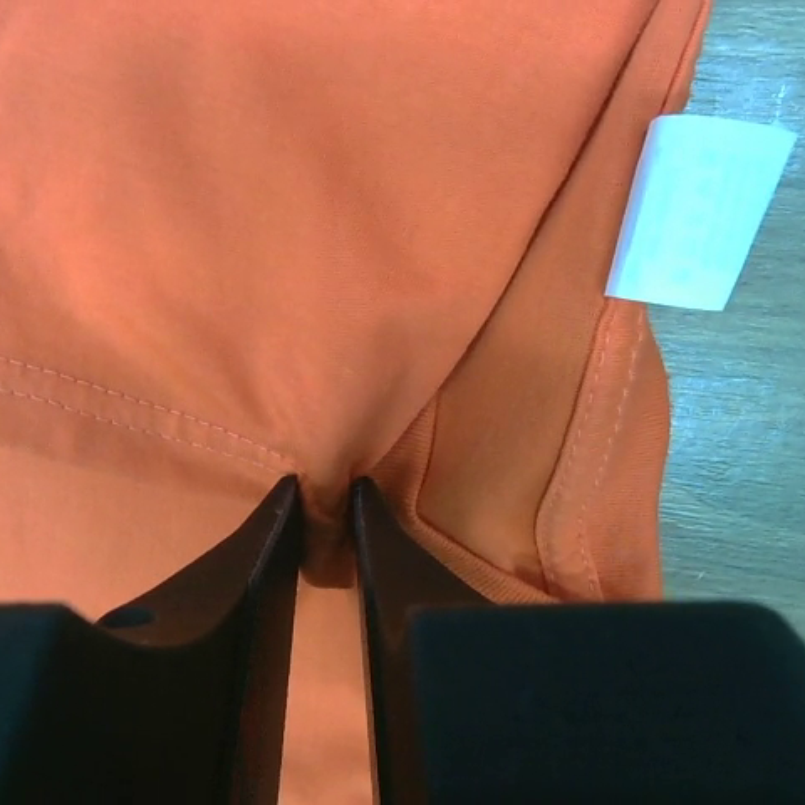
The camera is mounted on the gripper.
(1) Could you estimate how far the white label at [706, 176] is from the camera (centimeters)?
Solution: 11.0 cm.
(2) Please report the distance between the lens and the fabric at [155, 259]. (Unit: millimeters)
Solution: 138 mm.
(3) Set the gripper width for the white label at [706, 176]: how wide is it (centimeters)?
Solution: 2.2 cm.
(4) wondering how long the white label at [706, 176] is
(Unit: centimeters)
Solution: 3.2 cm.
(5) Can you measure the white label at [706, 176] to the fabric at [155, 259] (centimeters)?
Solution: 10.5 cm.
